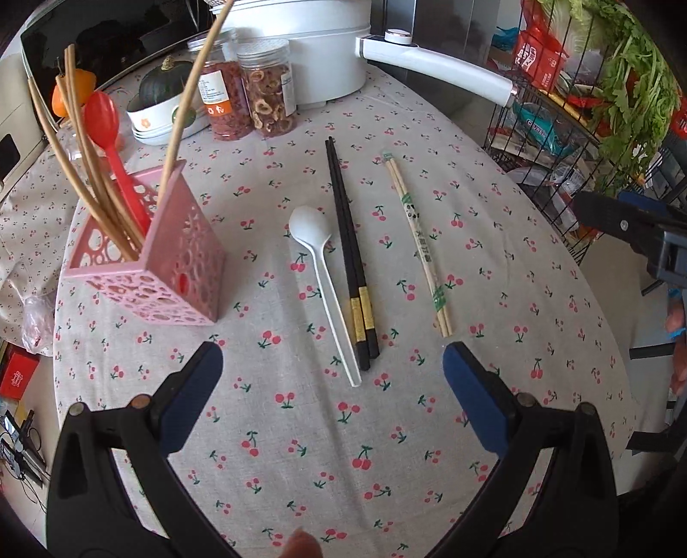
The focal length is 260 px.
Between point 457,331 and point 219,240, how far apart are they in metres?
0.211

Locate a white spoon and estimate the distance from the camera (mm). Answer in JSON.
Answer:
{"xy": [320, 275], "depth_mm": 202}

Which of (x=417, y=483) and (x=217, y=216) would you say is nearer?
(x=417, y=483)

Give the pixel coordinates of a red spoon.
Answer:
(107, 137)

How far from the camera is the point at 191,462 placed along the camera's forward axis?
13.2cm

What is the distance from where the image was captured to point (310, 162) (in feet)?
0.872

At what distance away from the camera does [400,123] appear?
305 mm

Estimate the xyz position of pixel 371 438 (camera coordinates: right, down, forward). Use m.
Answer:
(0.025, 0.109, 0.145)

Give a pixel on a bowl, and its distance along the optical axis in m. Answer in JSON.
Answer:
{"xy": [161, 112], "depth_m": 0.239}

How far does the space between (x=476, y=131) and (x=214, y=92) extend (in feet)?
3.231

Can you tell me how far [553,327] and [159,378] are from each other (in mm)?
334

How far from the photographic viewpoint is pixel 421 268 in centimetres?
20.5

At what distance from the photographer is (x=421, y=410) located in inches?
5.98

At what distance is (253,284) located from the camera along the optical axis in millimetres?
200

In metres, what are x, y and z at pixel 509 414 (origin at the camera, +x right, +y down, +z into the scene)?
(0.053, 0.043, 0.057)

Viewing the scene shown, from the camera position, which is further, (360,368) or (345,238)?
(345,238)

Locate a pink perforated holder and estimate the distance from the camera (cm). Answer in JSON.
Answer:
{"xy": [148, 262], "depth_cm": 10.1}

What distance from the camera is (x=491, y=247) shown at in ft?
0.693

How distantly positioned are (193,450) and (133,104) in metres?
0.428

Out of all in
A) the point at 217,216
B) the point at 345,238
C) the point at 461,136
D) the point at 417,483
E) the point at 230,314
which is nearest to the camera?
the point at 417,483

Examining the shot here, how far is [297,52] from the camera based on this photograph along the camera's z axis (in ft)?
0.757
